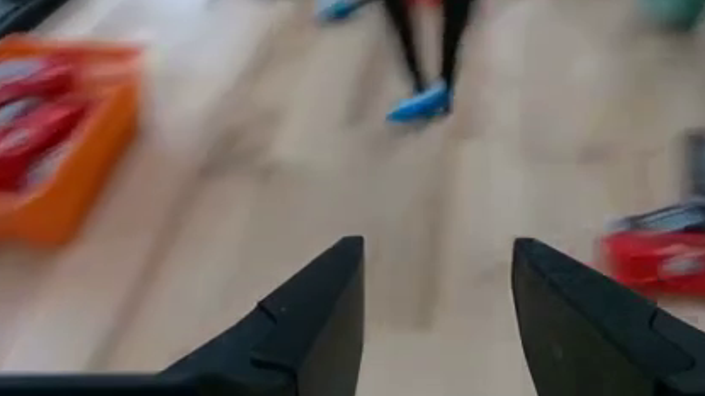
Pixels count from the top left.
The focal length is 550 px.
Q1. The spot at pixel (478,198) further away than the spot at pixel (204,65)?
A1. No

Q2. How far into the scene is the spot at pixel (566,87), counting from the camera in centimeters?
A2. 43.4

Q3. Looking at this photo, what's the depth of the spot at pixel (590,325) in centimeters?
A3. 7.2

